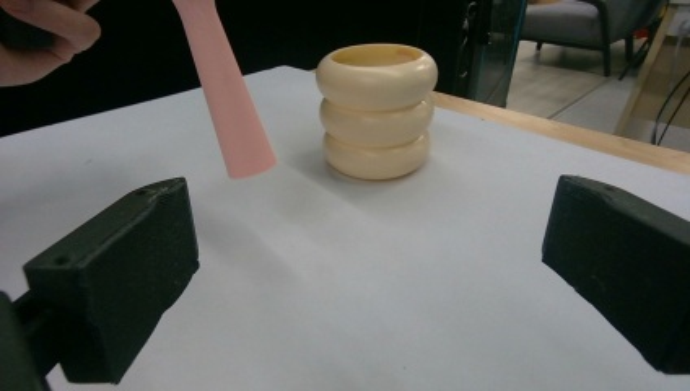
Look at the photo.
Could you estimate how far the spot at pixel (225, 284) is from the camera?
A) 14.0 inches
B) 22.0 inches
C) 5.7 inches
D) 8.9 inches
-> D
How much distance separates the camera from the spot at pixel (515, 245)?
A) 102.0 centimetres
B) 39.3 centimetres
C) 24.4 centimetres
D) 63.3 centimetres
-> C
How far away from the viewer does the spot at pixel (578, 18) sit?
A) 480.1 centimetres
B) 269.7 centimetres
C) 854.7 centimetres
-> B
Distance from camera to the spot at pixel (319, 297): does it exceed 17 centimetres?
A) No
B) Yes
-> B
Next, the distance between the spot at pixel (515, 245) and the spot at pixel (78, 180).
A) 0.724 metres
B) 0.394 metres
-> B
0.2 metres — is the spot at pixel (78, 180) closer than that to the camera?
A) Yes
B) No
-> B
